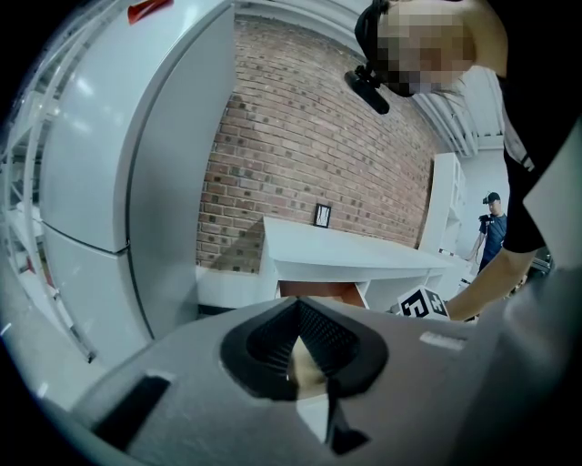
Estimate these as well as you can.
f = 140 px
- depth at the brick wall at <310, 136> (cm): 78.7
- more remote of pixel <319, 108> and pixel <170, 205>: pixel <319, 108>
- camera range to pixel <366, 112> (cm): 84.9
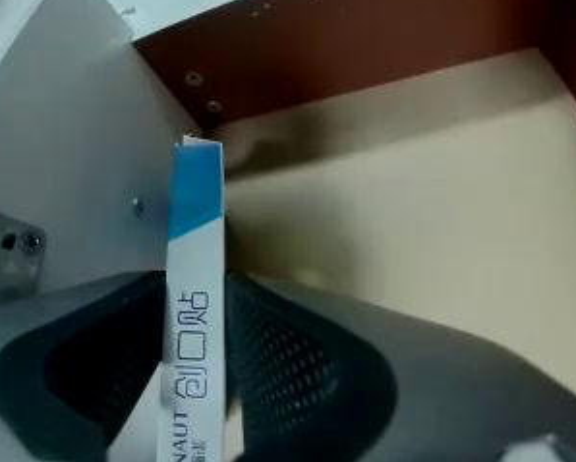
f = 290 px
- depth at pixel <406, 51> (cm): 16.9
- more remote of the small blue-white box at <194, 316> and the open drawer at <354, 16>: open drawer
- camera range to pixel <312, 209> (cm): 19.2
